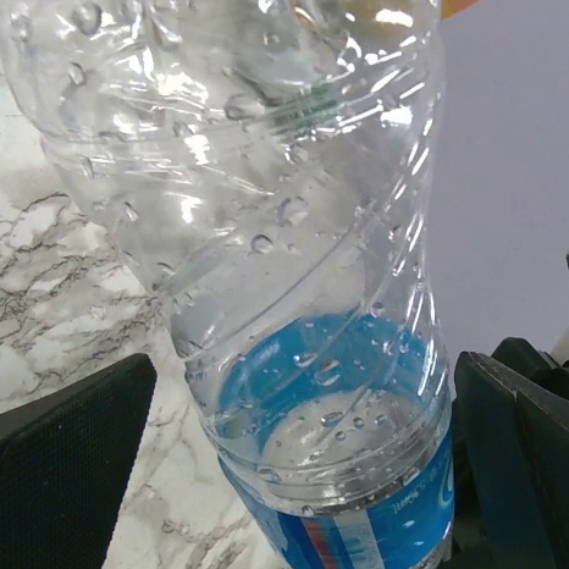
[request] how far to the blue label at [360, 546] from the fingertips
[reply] About 5.0 centimetres.
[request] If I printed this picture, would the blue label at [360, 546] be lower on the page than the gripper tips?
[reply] Yes.
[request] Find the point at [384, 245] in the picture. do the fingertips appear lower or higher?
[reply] Lower.
